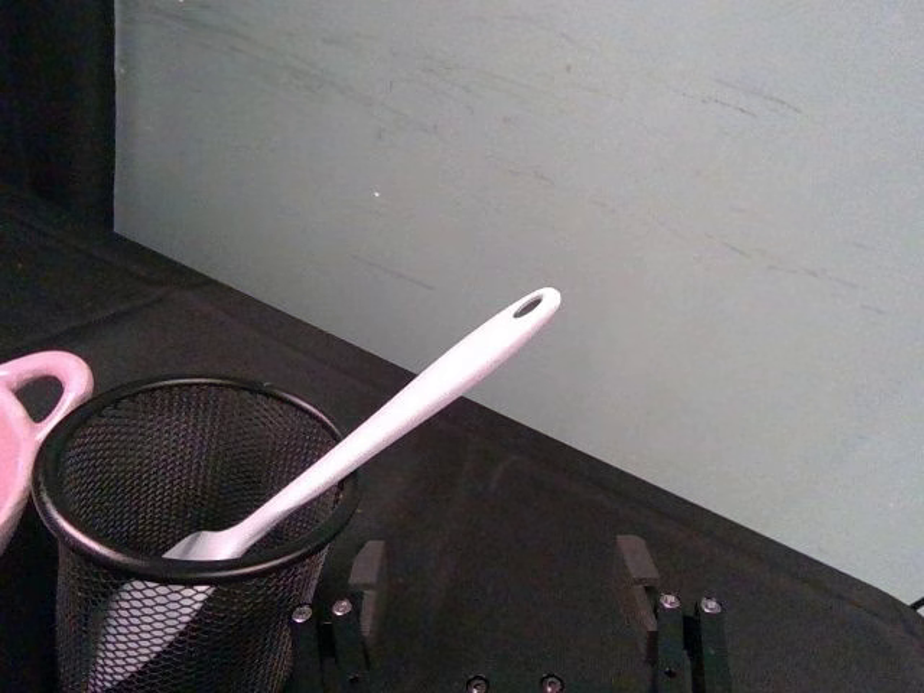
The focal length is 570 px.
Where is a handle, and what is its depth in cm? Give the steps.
Pixel: (508, 331)
Opposite edges: (242, 531), (559, 293)
Size in pixels = √((559 − 242)² + (531 − 293)²) = 396 px
True size ≈ 12.9 cm
Distance from the camera = focal length × true size ÷ size in pixels = 570 × 12.9 ÷ 396 = 18.6 cm
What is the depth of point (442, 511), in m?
0.334
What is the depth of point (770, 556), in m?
0.382
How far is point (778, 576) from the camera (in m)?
0.369
